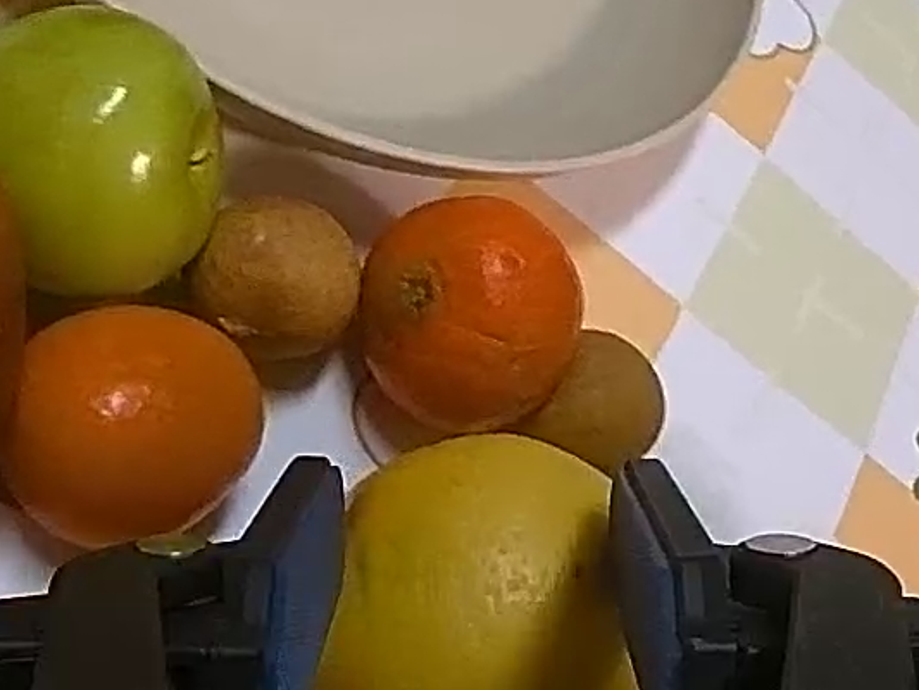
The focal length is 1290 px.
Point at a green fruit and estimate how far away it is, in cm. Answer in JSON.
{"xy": [88, 114], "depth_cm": 17.8}
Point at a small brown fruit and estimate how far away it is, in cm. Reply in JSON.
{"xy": [281, 276], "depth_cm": 20.3}
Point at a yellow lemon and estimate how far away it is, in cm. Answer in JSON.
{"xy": [473, 675], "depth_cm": 14.9}
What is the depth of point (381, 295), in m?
0.21
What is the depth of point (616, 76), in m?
0.28
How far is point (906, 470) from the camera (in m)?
0.28
